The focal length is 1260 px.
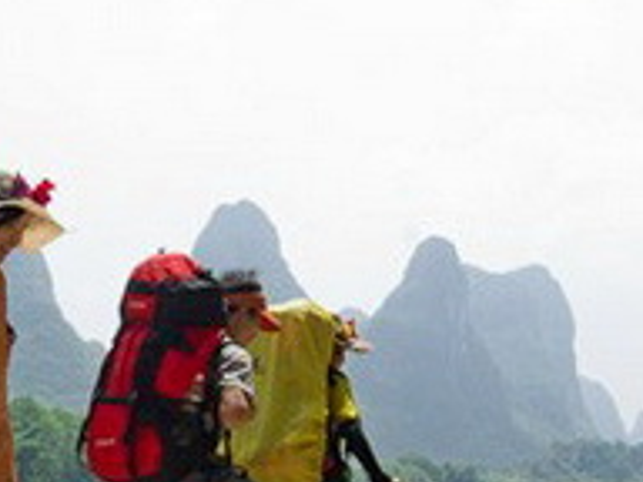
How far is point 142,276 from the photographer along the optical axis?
5.26 metres

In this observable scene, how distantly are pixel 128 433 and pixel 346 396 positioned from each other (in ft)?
5.41

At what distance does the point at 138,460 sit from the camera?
5154mm

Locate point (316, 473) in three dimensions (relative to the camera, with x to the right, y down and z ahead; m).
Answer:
(-0.04, 1.11, 6.17)

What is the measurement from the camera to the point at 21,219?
432cm

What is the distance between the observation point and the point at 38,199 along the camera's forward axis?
14.4 ft

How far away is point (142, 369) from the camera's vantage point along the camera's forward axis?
5141mm

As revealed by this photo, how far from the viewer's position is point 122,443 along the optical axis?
5.14 metres

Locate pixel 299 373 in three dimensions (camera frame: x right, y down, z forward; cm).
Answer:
(-12, 64, 627)

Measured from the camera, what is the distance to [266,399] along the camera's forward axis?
627cm

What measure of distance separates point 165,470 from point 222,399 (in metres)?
0.45

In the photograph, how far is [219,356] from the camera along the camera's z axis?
16.8 ft

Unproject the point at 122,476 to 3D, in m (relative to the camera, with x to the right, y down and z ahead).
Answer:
(-0.82, 0.99, 5.20)

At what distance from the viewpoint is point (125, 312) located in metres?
5.27
